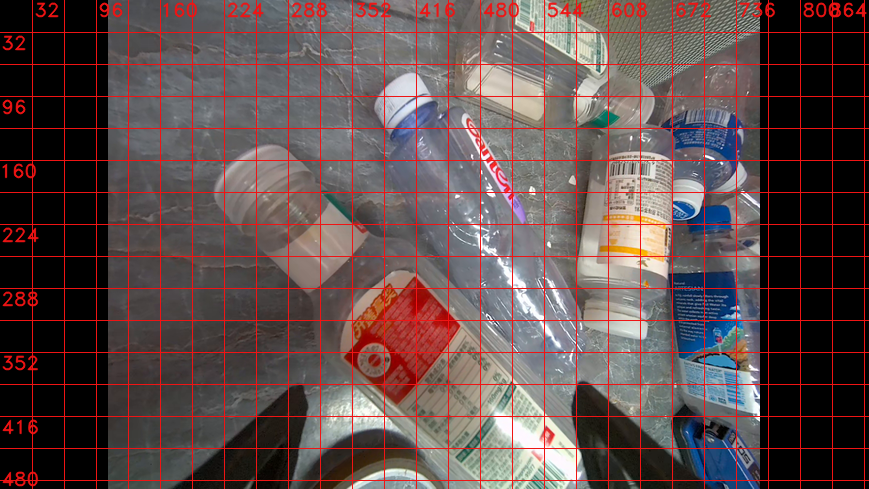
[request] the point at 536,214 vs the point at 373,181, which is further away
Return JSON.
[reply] {"estimate": "point at 536,214"}
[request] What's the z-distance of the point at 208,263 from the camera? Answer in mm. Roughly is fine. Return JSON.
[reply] {"estimate_mm": 143}
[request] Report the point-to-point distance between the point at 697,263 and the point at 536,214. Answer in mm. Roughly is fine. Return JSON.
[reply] {"estimate_mm": 181}
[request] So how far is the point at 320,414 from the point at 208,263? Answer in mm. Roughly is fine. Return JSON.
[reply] {"estimate_mm": 95}
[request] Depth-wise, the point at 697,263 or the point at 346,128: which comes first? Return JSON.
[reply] {"estimate": "point at 346,128"}
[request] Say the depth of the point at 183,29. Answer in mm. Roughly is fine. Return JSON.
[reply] {"estimate_mm": 149}
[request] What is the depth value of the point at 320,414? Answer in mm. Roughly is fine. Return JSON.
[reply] {"estimate_mm": 154}
